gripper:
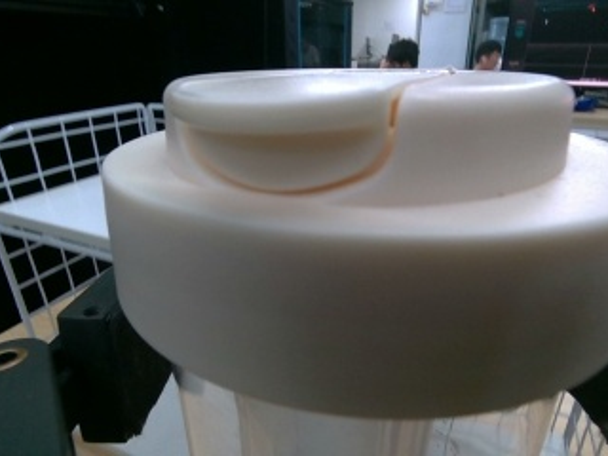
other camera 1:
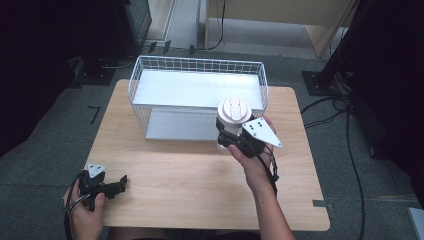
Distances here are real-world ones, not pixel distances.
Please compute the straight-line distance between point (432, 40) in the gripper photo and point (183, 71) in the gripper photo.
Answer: Around 10 feet.
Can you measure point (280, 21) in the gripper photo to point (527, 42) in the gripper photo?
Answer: Around 3 feet.
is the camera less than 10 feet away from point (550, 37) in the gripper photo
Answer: Yep.
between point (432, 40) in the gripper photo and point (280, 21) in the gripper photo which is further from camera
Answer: Point (432, 40) in the gripper photo.
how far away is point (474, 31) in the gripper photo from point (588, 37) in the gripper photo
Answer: Around 7 feet.
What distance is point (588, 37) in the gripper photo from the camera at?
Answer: Around 5 feet.
